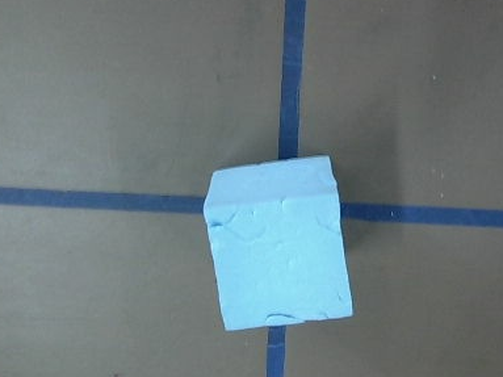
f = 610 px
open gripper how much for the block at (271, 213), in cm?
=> 5.7 cm
